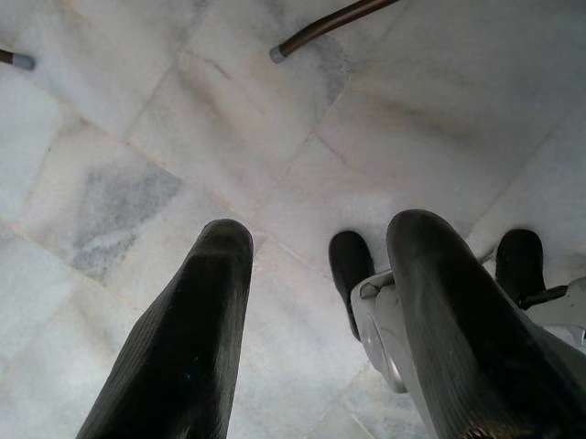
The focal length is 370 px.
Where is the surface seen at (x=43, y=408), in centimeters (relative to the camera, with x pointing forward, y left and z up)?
(70.3, 48.0, -36.4)

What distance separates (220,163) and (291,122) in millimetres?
148

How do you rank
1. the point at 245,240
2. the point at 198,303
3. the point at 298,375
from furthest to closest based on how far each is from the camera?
the point at 298,375, the point at 245,240, the point at 198,303

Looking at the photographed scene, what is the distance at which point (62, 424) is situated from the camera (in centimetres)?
70.1

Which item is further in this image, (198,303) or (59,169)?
(59,169)

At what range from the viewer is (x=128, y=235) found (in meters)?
0.683

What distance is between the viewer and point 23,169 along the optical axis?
27.54 inches

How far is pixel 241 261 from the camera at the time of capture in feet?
0.277

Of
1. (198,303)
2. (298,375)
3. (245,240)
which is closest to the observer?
(198,303)

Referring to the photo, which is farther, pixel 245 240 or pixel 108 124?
pixel 108 124

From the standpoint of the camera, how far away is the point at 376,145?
64.9 cm

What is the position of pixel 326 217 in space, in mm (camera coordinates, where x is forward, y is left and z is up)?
(655, -54, 1)

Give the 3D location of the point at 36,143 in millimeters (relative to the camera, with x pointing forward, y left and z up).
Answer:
(697, 490, 141)

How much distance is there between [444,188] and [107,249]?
61.8 cm

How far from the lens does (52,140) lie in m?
0.695

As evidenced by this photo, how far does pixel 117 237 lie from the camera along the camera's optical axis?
685 mm

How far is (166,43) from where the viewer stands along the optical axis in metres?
0.677

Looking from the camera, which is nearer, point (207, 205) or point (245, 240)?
point (245, 240)

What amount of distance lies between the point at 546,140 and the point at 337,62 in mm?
382

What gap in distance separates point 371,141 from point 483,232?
0.820 ft

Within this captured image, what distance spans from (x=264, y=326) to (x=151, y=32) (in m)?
0.576

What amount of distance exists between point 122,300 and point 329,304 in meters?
0.382

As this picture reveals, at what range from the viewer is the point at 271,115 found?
0.663 m
